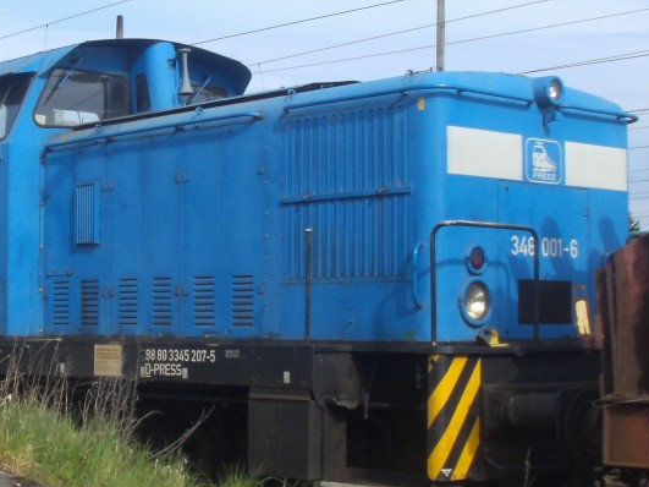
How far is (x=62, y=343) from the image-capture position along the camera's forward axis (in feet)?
33.3

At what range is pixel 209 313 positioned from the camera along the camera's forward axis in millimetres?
9479

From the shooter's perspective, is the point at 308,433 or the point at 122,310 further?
the point at 122,310

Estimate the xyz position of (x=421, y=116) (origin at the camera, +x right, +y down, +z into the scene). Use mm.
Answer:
(630, -838, 8236)

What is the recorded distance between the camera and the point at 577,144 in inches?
366

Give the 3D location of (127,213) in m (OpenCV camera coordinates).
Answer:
(-1.64, -0.25, 10.11)

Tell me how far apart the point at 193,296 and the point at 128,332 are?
0.78 meters

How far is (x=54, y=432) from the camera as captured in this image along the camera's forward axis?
8888mm

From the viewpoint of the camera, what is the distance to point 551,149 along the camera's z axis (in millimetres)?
9058

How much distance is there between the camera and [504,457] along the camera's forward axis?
25.9 ft

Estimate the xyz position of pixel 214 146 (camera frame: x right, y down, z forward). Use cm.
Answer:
(-86, -76, 954)

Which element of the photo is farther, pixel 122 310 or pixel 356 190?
pixel 122 310

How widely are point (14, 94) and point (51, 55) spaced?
0.55m

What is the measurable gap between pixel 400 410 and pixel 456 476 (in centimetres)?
76

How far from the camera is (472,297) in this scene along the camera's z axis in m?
8.27

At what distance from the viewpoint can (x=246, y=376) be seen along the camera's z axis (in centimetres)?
862

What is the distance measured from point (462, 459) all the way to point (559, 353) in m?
1.25

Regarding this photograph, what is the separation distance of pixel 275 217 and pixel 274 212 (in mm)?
38

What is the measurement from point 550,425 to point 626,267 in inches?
46.9

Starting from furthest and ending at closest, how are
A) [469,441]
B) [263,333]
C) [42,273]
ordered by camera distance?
[42,273] → [263,333] → [469,441]

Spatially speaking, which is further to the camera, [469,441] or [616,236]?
[616,236]

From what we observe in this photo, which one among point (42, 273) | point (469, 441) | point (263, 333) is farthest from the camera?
point (42, 273)

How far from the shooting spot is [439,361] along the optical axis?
7695 millimetres
